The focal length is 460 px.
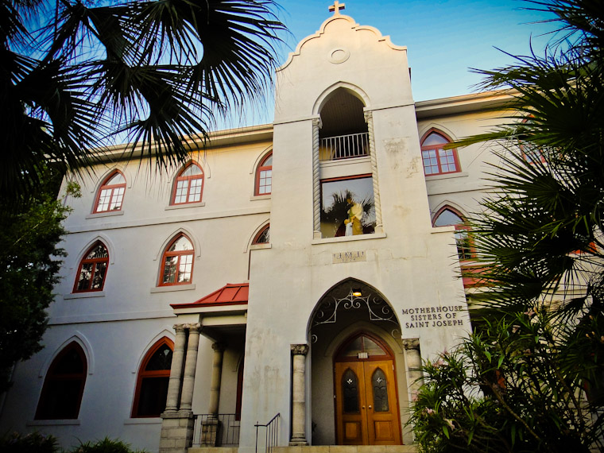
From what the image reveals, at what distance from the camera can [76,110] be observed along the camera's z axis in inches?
224

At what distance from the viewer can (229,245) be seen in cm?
1587

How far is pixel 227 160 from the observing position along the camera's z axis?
17.5 meters

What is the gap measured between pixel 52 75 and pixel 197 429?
35.8ft

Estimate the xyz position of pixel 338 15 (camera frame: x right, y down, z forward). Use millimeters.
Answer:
(1275, -7441, 16234)

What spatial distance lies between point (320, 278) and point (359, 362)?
3.18 metres

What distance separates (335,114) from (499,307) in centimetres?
1169

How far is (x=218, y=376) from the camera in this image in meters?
13.8

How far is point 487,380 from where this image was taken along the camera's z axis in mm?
5020

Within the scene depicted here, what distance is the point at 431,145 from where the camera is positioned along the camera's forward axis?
15750 millimetres

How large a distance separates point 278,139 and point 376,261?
5247mm

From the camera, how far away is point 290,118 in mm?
14719

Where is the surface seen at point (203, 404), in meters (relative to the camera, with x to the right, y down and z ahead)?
(-2.93, 5.29, 13.64)

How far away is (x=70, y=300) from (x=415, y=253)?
40.0 ft

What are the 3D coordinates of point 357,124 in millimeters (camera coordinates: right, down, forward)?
(2019, -3733, 16828)

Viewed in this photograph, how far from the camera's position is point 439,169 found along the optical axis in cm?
1531

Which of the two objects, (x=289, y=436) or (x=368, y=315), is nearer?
(x=289, y=436)

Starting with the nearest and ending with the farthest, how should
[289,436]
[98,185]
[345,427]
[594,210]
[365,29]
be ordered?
[594,210]
[289,436]
[345,427]
[365,29]
[98,185]

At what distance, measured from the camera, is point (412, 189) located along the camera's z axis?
1260cm

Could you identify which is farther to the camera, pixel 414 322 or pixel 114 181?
pixel 114 181

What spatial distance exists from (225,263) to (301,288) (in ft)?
14.3

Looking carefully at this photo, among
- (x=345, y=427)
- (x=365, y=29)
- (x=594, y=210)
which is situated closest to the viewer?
(x=594, y=210)

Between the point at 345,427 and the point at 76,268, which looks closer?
the point at 345,427
